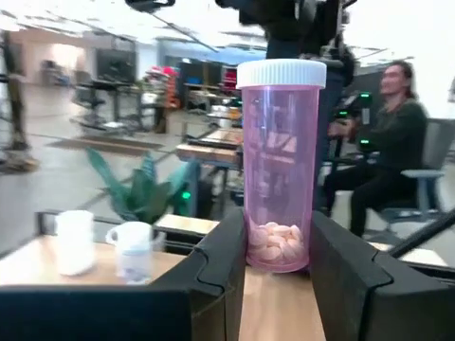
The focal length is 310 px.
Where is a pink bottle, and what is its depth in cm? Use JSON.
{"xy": [280, 83], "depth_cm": 8.6}
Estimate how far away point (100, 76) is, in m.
5.14
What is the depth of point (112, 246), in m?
0.37
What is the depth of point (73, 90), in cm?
520.9
